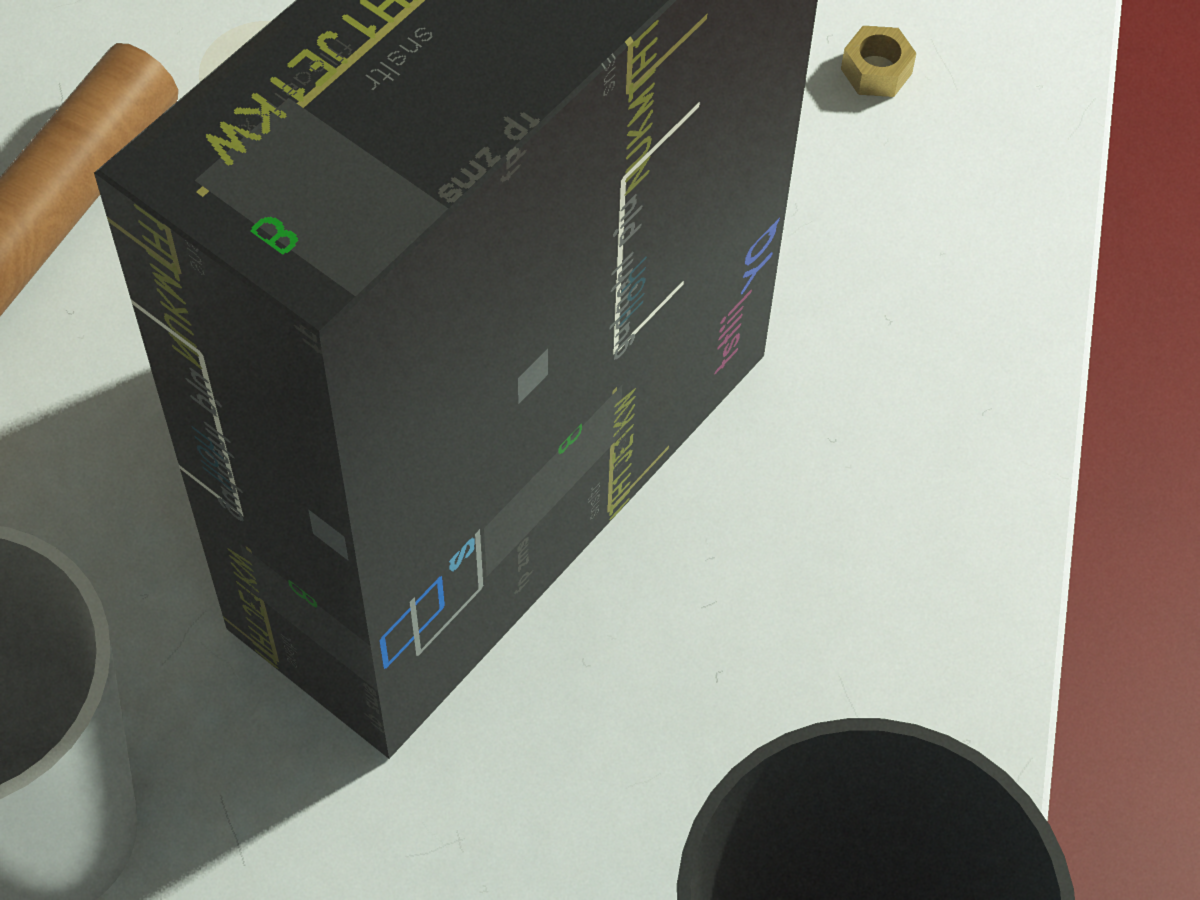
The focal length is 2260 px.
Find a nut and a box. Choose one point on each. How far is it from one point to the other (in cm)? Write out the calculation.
Nut: pixel (880, 46), depth: about 69.9 cm
Box: pixel (448, 305), depth: about 44.7 cm
Offset across the image: about 15.1 cm
Depth offset = 69.9 - 44.7 = 25.2 cm
Total distance = sqrt(offset across the image^2 + depth offset^2) = sqrt(15.1^2 + 25.2^2) = 29.4 cm
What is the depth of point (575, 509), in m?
0.588
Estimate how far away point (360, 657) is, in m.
0.535
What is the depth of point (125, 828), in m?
0.552
